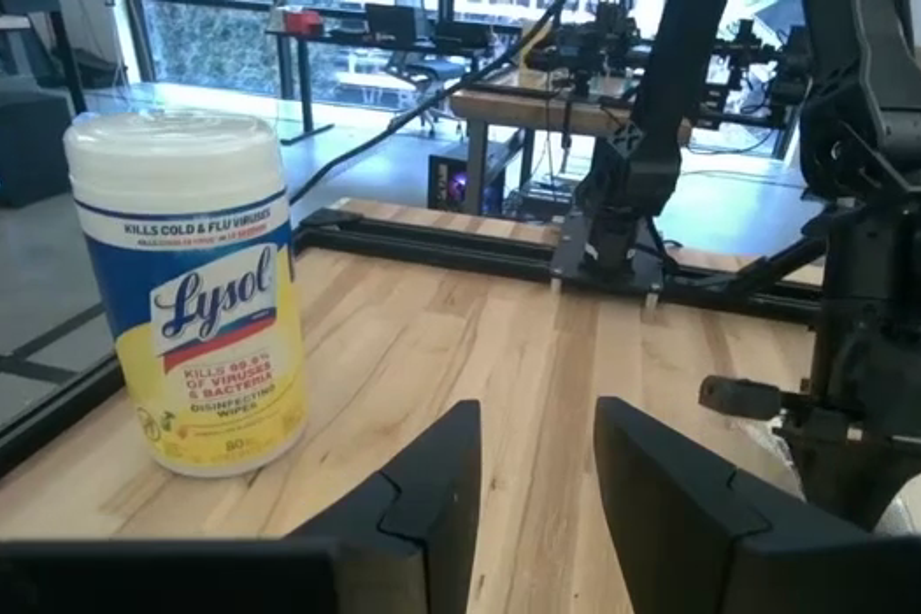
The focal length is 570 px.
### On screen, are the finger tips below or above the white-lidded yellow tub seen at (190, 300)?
below

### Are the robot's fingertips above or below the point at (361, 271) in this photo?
below

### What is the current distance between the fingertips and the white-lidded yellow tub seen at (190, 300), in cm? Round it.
26 centimetres

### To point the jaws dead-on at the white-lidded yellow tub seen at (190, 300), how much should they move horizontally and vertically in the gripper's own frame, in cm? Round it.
17 centimetres to the left / 4 centimetres down

